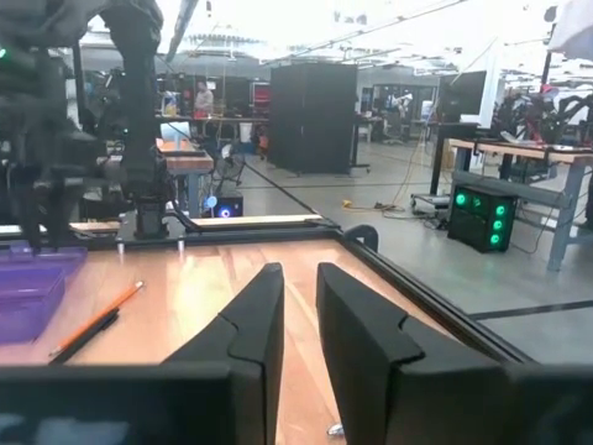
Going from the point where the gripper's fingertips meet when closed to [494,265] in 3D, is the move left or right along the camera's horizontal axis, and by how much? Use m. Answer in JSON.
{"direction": "right", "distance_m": 1.433}

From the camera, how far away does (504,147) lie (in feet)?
10.05

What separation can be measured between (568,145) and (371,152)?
104.47 inches

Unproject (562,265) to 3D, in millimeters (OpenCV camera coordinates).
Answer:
(1959, 315, 3114)

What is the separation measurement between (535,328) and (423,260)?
0.97 m

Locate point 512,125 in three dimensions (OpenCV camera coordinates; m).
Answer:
(1.761, -0.797, 3.427)

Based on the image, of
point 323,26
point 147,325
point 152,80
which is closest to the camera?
point 147,325

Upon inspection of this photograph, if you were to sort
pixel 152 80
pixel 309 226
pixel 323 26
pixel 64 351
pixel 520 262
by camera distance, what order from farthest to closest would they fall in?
1. pixel 323 26
2. pixel 520 262
3. pixel 309 226
4. pixel 152 80
5. pixel 64 351

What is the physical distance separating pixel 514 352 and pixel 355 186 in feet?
14.64

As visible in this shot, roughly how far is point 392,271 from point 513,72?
156.62 inches

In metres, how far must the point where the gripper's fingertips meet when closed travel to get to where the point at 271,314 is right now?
0.03

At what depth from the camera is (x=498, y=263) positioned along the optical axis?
306.5cm

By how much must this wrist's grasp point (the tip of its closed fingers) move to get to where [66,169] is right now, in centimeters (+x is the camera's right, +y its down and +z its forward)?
(-24.3, -7.4, 29.1)

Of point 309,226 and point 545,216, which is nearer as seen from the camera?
point 309,226

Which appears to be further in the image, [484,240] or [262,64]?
[262,64]

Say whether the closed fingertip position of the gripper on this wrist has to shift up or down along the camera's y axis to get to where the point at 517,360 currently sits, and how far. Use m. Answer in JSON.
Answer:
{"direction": "down", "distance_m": 0.127}

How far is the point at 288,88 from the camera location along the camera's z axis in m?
4.96

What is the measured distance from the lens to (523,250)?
3375mm

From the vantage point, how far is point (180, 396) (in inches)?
1.31

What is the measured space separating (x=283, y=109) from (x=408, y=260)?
2.78 m

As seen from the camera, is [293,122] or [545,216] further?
[293,122]

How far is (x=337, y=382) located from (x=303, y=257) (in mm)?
648

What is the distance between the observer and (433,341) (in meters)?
0.07

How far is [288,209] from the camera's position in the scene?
11.536ft

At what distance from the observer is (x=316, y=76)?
493.1 cm

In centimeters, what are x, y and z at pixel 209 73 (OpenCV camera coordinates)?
(-106.7, -181.4, 480.3)

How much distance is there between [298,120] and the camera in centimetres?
503.9
